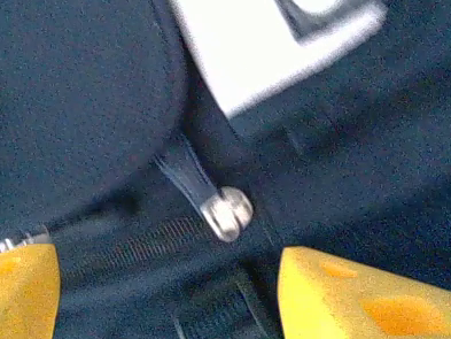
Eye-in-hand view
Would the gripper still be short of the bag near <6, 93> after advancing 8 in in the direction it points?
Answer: No.
